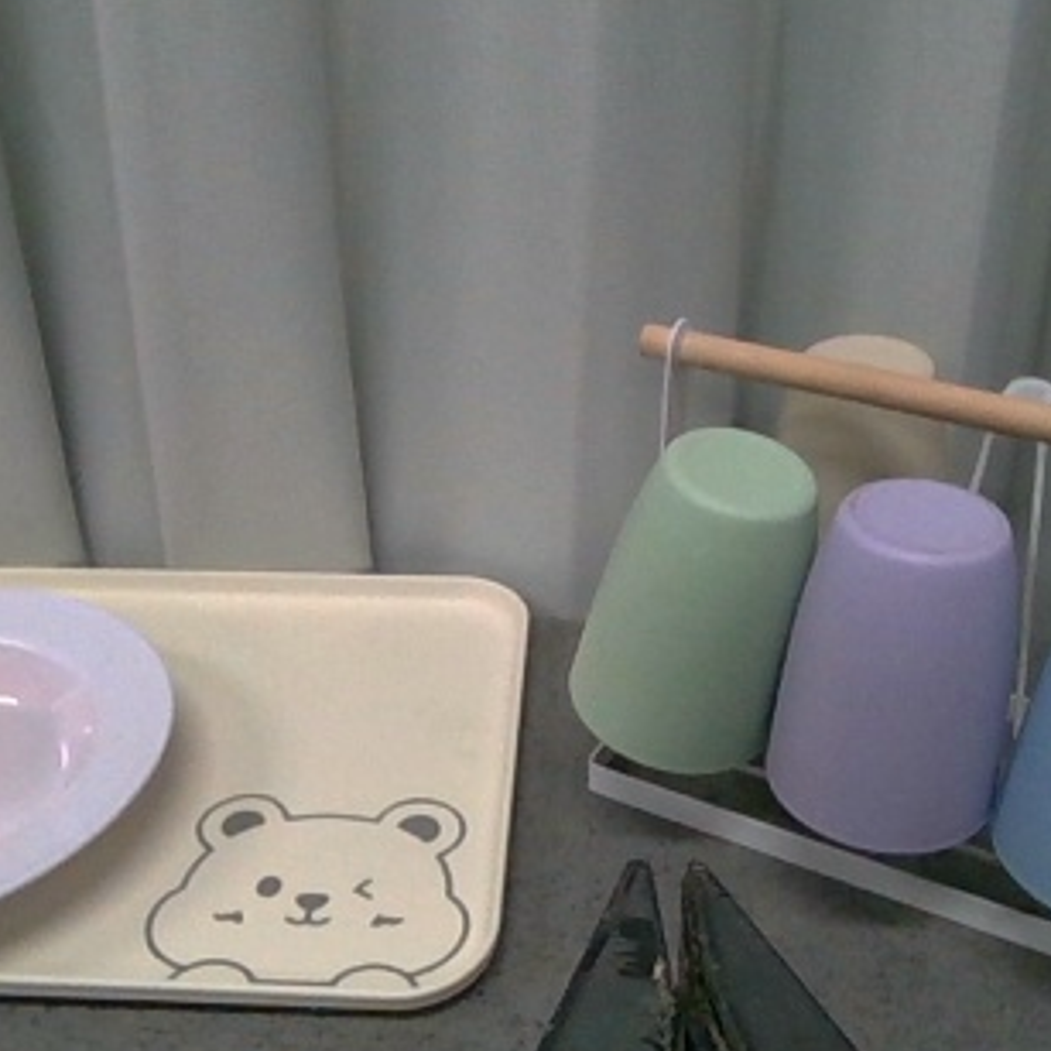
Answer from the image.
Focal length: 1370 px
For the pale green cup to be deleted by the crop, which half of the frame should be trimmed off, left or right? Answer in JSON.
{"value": "right"}
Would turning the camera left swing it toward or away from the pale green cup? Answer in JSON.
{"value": "away from"}
